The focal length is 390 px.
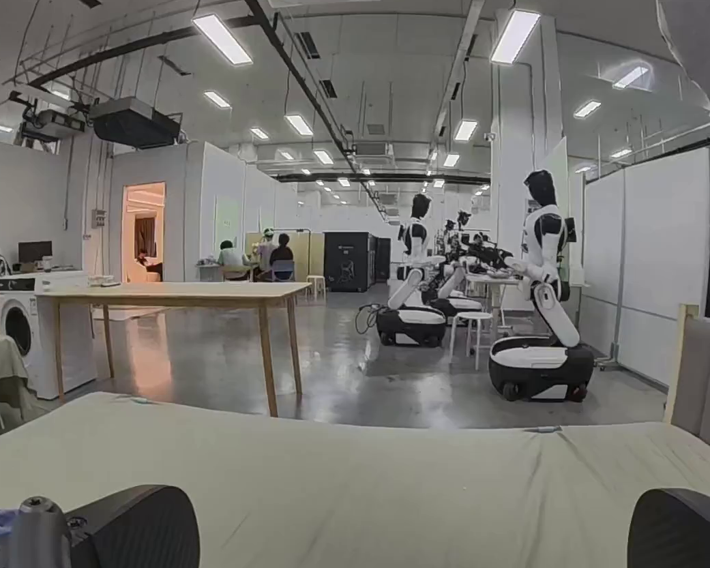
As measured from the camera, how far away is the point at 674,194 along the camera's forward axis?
6.921 ft

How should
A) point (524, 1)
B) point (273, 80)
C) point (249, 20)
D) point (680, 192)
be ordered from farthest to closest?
point (273, 80)
point (524, 1)
point (249, 20)
point (680, 192)

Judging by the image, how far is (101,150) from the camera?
6.790m

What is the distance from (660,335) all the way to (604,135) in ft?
25.036

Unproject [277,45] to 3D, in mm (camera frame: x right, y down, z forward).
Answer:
(-1094, -3058, 4384)

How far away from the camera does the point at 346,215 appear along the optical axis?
333.07 inches

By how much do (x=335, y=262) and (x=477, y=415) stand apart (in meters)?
6.440

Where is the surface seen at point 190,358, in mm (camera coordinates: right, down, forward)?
(-1665, 714, 3653)

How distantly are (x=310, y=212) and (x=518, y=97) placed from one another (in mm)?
4935

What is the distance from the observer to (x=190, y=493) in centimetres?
70.0

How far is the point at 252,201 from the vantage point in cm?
849.6

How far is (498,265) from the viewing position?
226.7cm

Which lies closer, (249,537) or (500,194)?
(249,537)

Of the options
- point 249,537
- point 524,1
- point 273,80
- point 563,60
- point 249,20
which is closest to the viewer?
point 249,537

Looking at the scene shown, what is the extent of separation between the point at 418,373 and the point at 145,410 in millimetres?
2348

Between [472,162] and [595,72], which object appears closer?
[595,72]

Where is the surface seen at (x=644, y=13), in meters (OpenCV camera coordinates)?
(4.326, -4.466, 3.959)

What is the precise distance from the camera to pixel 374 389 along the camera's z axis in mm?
2750

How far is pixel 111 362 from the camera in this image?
108.04 inches

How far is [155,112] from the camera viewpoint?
6.149 meters

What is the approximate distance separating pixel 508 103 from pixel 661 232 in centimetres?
407.3

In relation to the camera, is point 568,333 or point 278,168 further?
point 278,168

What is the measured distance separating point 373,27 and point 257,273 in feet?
16.106
